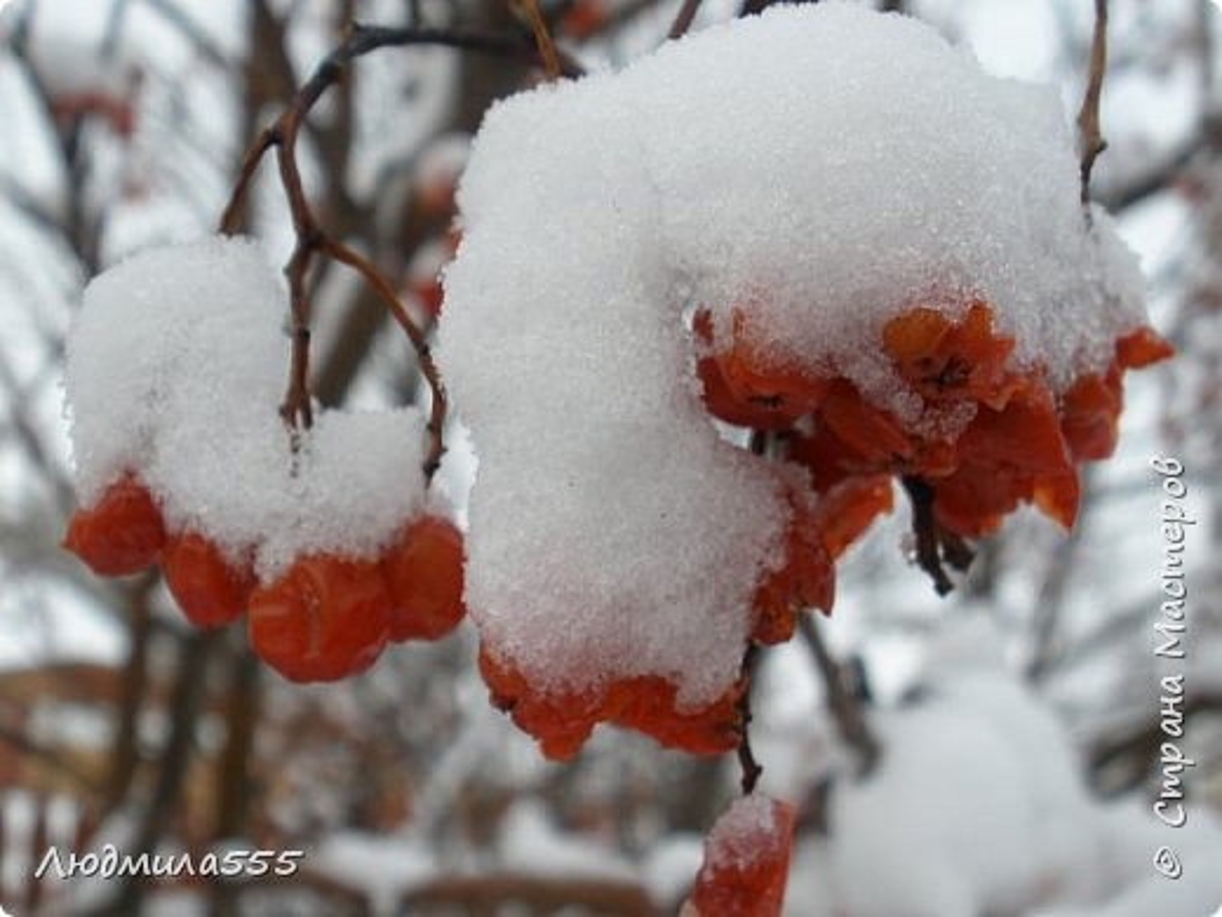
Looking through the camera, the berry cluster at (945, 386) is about 12.1 centimeters away.
